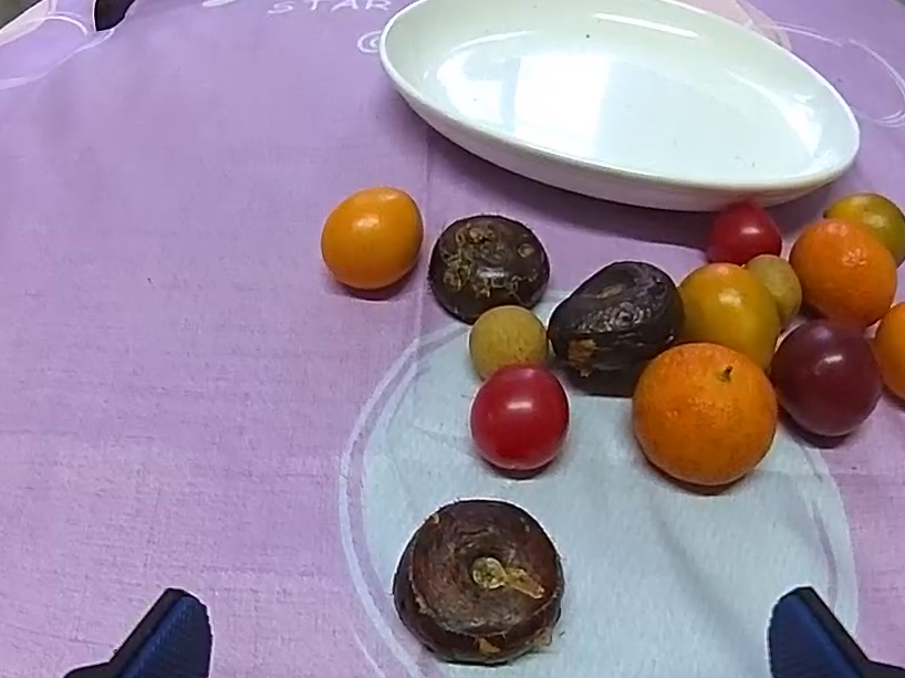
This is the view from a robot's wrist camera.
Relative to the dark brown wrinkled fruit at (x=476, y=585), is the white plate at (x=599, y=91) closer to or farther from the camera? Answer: Farther
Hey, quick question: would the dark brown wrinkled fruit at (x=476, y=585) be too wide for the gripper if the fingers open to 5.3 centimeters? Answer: No
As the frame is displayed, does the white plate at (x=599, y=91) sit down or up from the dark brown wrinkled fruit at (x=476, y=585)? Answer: Up
